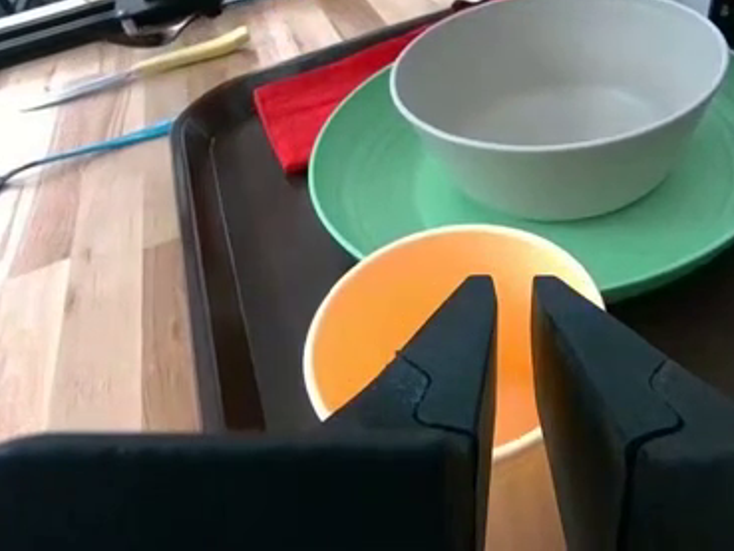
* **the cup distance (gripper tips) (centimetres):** 11.3
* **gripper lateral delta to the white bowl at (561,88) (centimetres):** right by 5.3
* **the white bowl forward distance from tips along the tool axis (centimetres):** 32.0
